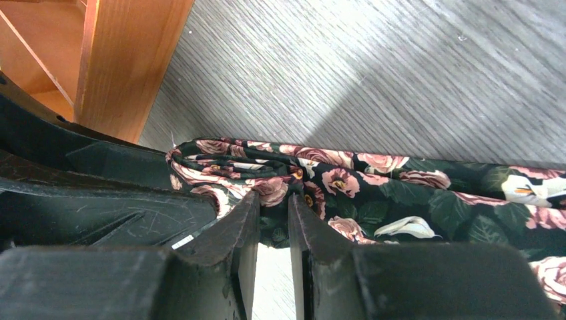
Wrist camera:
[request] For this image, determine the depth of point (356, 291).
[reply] 0.035 metres.
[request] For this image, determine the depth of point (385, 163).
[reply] 0.119 metres.
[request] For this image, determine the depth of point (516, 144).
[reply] 0.097 metres.
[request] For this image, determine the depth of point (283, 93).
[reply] 0.140 metres.
